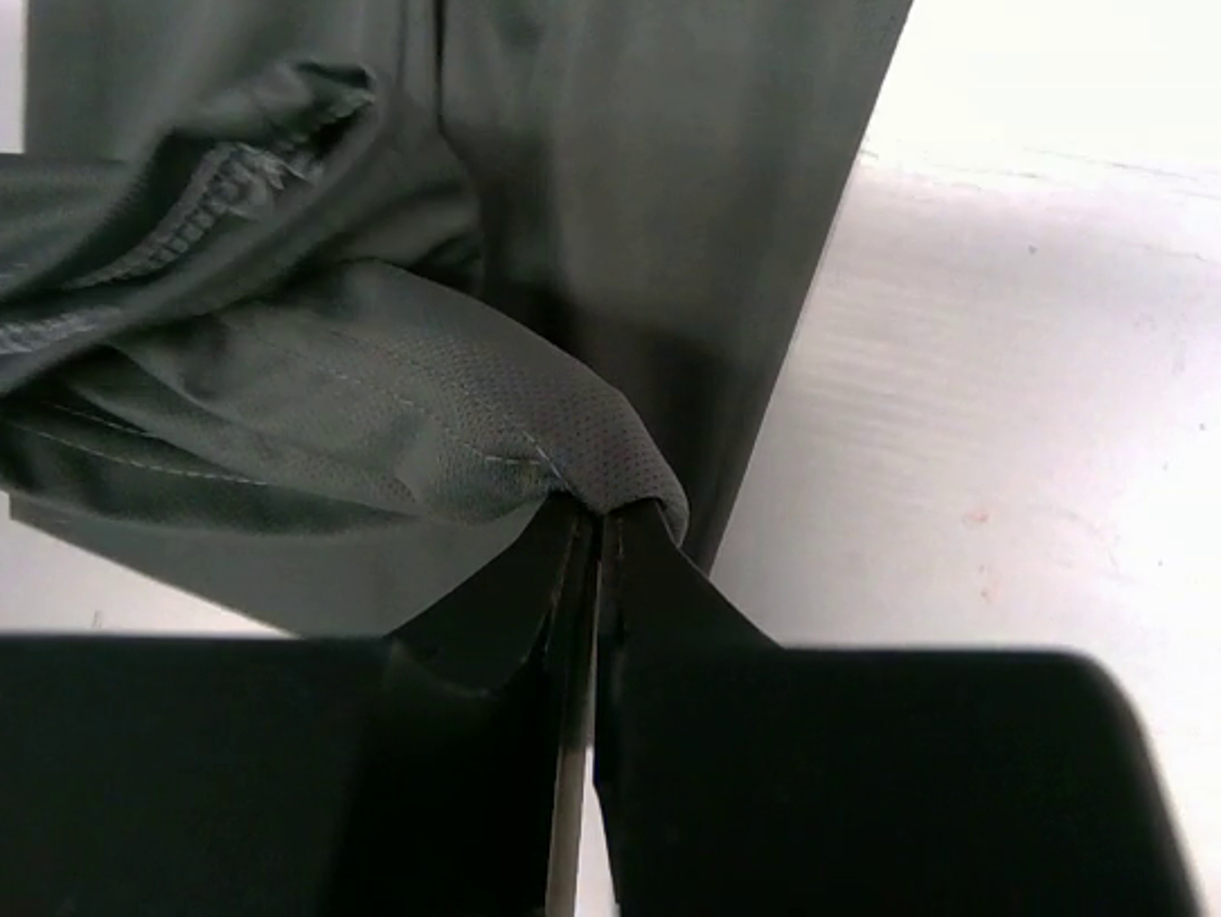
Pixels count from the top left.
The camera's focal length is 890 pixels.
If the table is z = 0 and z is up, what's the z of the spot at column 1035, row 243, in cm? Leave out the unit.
0.0
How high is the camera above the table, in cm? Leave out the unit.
21.1
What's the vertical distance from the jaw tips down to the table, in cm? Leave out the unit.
7.6
